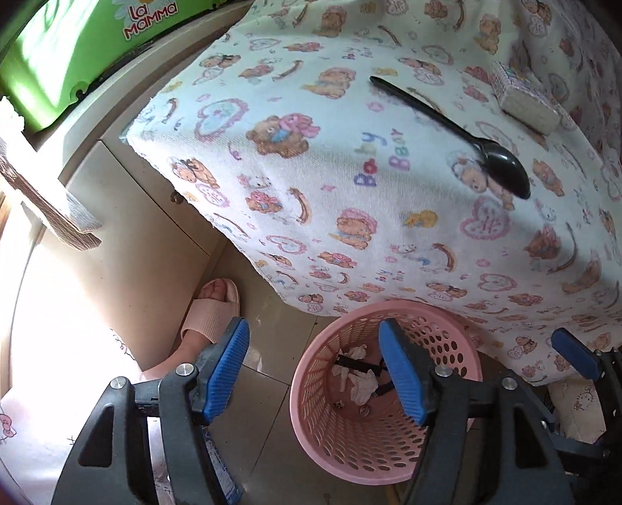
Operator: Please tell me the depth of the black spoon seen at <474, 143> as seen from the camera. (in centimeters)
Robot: 10.1 cm.
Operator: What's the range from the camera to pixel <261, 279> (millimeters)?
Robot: 510 mm.
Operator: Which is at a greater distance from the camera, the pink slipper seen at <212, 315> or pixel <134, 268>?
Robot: The pink slipper seen at <212, 315>.
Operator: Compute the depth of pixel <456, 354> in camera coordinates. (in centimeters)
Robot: 27.5 cm.
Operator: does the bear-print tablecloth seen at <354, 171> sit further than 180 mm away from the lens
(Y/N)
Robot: N.
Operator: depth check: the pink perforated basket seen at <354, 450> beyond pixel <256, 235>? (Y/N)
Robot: Y.
